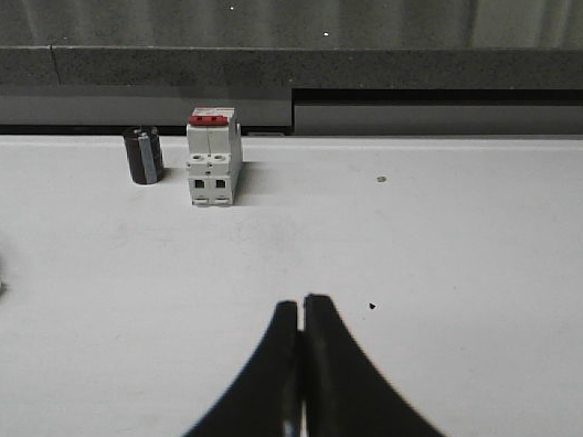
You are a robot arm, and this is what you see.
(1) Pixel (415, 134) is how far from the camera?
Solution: Roughly 564 millimetres from the viewpoint.
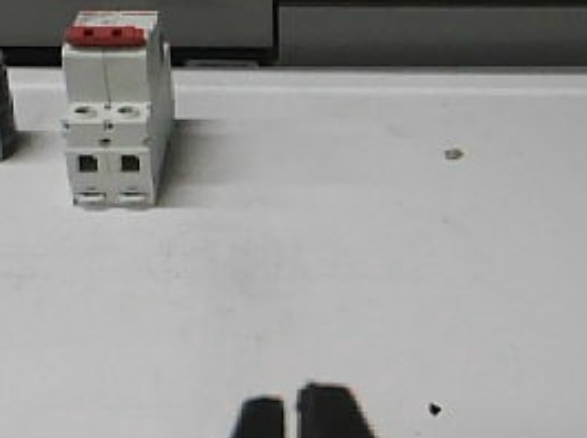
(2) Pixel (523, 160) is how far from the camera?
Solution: Roughly 487 millimetres from the viewpoint.
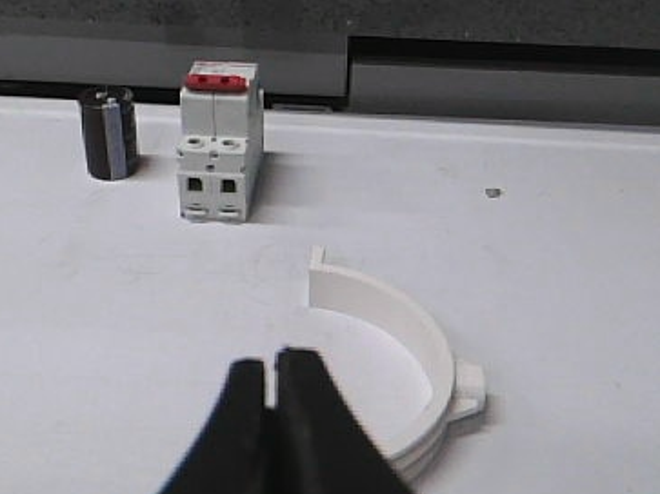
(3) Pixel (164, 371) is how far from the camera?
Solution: Roughly 370 millimetres from the viewpoint.
